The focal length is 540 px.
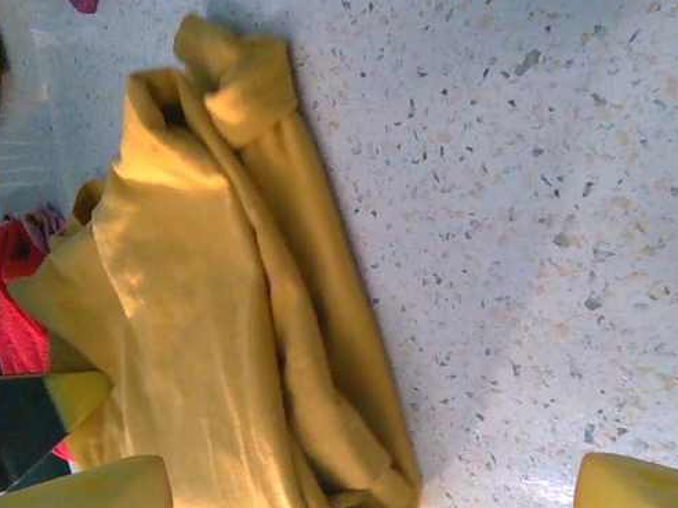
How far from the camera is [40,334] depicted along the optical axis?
0.46m

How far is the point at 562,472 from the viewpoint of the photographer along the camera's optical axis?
144mm

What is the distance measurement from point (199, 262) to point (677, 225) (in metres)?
0.16

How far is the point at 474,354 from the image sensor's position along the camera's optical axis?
16.0 centimetres

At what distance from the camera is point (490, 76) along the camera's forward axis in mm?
139

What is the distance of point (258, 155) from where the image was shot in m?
0.19

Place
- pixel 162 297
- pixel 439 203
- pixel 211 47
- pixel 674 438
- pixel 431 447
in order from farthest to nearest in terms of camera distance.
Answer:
pixel 162 297
pixel 211 47
pixel 431 447
pixel 439 203
pixel 674 438

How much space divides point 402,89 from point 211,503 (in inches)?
6.59

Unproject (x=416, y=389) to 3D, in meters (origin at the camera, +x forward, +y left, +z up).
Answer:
(0.182, -0.027, -0.047)

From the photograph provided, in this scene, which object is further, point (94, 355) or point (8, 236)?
point (8, 236)

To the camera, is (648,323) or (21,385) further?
(21,385)

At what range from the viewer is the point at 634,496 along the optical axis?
71mm

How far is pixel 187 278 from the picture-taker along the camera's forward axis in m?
0.22

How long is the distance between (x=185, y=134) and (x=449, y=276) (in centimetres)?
11.4

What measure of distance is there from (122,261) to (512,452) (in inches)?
7.12

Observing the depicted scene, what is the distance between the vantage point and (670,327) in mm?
116

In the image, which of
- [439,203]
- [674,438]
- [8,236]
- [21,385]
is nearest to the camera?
[674,438]

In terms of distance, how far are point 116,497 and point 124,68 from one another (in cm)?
27.9

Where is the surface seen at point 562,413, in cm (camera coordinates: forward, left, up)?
(14.1, -6.0, -4.3)

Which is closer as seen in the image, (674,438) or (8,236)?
(674,438)

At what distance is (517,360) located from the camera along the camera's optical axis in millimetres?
149

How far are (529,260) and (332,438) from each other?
8.8 cm

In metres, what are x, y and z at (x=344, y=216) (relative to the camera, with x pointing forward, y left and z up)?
(0.193, -0.002, 0.013)
